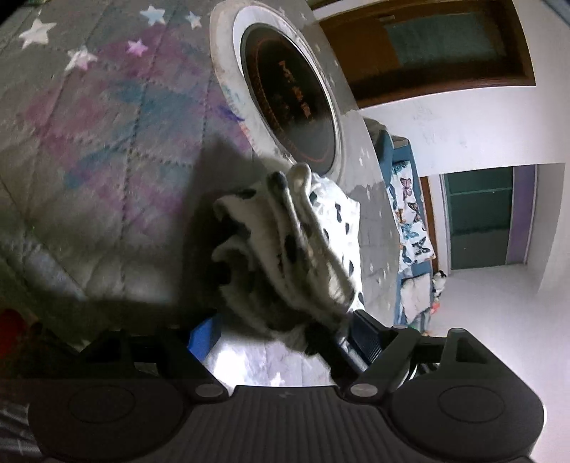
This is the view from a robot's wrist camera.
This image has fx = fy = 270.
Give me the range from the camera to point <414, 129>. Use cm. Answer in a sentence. The camera is separated from point <414, 129> by 195 cm.
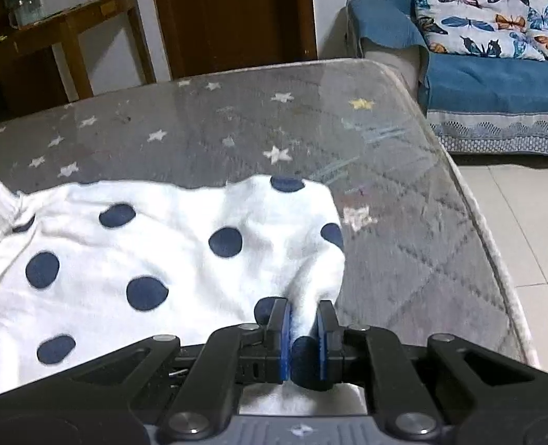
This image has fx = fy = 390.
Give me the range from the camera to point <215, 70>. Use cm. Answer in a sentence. The camera is separated from point <215, 70> by 233 cm.
